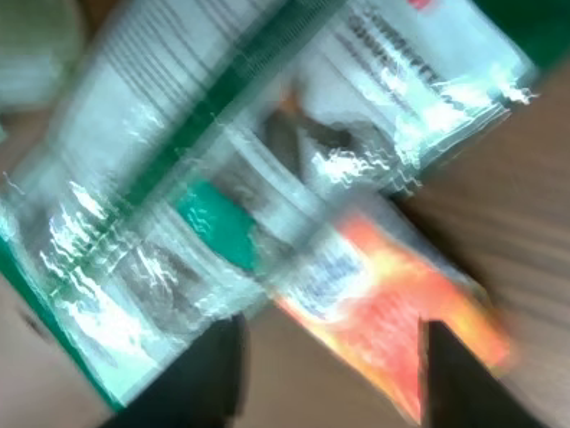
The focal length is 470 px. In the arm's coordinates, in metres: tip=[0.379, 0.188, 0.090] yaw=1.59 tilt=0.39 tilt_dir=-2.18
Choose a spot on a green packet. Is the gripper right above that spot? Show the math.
Green packet: pixel (327, 41)
Going straight down, the gripper lands at: (390, 231)
Offset right in the image ≈ -0.027 m
Offset up in the image ≈ 0.066 m
Image right, in the arm's axes = (cos(yaw), sin(yaw)) = (cos(1.59), sin(1.59)) = (-0.019, 1.000)
Image up, in the arm's axes = (-sin(yaw), cos(yaw)) = (-1.000, -0.019)
Move = offset right × image right + offset up × image up = -0.027 × (-0.019, 1.000) + 0.066 × (-1.000, -0.019) = (-0.065, -0.028) m
Goal = tip + move = (0.379, 0.188) + (-0.065, -0.028) = (0.314, 0.160) m
Distance to move = √((-0.065)² + (-0.028)²) = 0.071 m
Lined up (within 0.02 m)? 0.071 ≥ 0.02, so no
